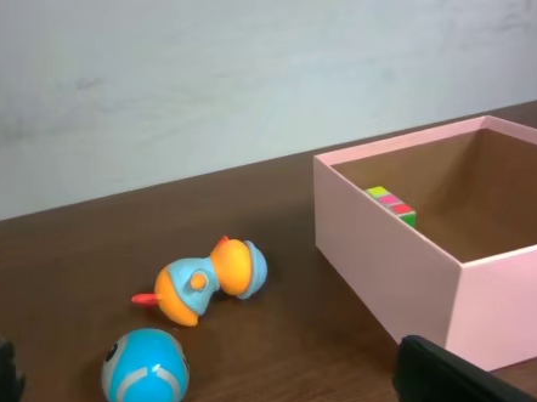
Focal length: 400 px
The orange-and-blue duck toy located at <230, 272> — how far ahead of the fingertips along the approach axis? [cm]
About 22.0 cm, forward only.
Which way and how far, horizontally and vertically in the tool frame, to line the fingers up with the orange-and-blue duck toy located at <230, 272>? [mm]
You'd move 17 mm to the right and 122 mm down.
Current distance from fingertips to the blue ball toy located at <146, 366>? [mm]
Around 170 mm, I'd say.
